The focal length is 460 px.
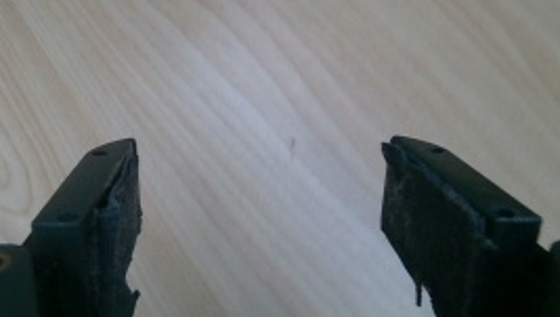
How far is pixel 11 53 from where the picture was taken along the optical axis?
0.604 feet

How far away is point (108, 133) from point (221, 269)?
0.072m

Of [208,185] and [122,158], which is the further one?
[208,185]

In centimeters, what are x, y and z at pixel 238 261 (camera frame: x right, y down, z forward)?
(-1.6, 3.9, 17.6)

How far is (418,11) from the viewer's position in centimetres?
24.3

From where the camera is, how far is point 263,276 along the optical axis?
0.577 feet

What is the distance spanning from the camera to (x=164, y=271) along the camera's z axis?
0.168 metres

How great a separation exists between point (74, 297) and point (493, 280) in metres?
0.063

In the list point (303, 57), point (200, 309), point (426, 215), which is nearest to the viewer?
point (426, 215)

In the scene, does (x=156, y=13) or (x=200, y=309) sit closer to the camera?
(x=200, y=309)

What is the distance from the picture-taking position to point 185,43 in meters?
0.205

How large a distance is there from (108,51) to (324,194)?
0.113 metres

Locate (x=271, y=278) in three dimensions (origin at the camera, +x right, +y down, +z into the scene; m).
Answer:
(-0.004, 0.045, 0.177)

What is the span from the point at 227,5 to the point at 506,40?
146mm

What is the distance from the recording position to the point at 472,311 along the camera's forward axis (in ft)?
0.246

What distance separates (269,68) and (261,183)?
0.056m

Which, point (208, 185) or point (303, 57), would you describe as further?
point (303, 57)

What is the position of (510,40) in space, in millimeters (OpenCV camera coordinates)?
(118, -61, 249)

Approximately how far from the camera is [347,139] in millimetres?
206

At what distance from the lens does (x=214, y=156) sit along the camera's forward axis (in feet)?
0.619

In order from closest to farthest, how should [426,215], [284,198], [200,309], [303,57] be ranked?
[426,215] → [200,309] → [284,198] → [303,57]

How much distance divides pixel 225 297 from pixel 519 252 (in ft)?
0.389

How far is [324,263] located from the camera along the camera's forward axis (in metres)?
0.183
